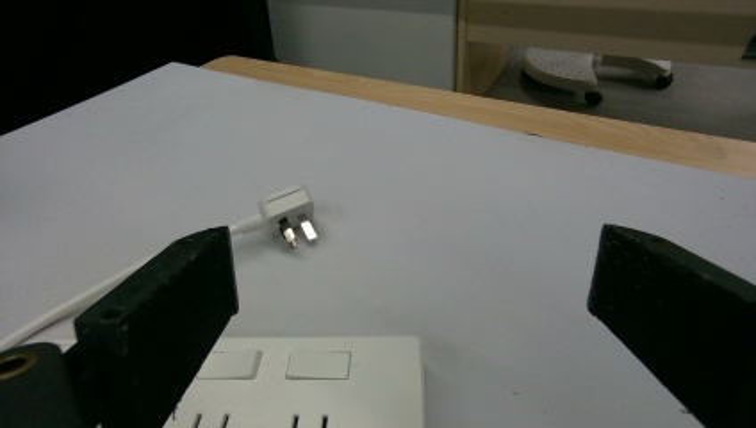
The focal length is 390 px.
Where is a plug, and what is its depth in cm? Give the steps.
Location: (287, 207)
Edge pixels: (267, 227), (312, 209)
Apparent size = sqrt((312 - 267)^2 + (227 - 209)^2) = 48 px
True size ≈ 3.3 cm
Distance from the camera = focal length * true size / apparent size = 390 * 3.3 / 48 = 26.8 cm
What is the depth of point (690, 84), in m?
1.578
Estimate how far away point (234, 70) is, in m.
0.599
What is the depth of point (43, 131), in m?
0.468
